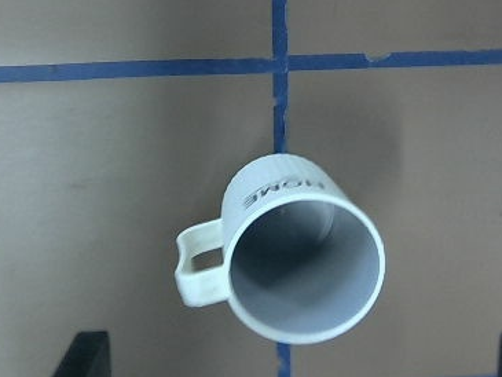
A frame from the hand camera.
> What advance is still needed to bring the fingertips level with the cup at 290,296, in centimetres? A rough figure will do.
21
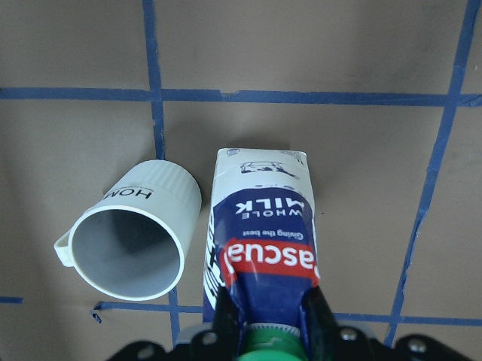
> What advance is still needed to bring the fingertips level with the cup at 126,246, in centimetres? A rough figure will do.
14
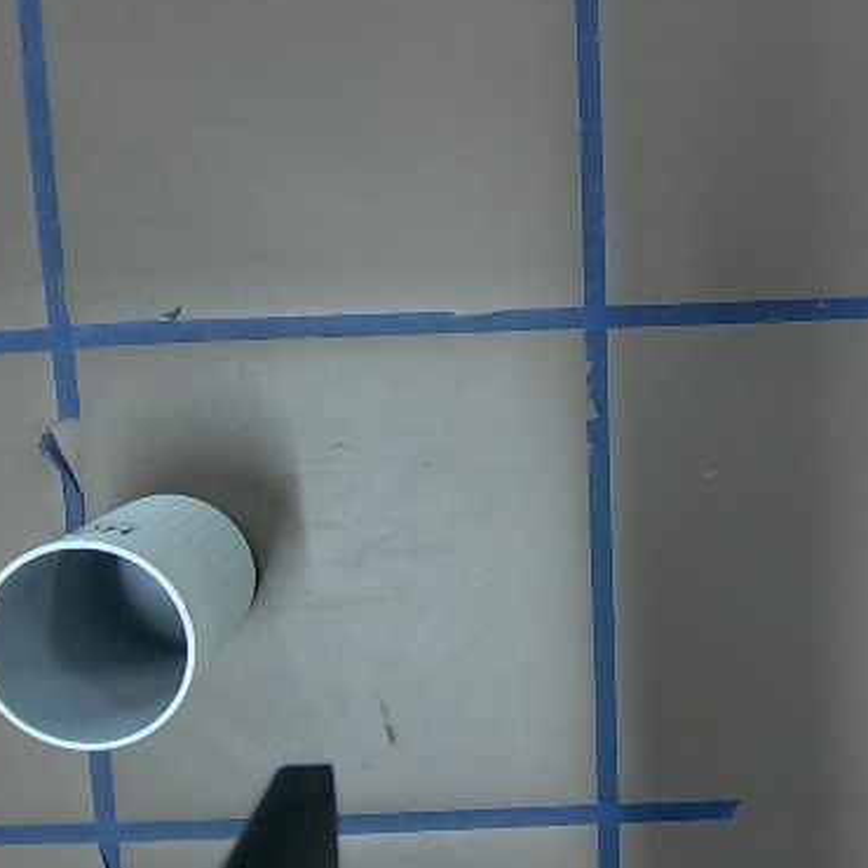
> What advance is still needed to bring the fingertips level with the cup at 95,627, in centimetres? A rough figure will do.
31
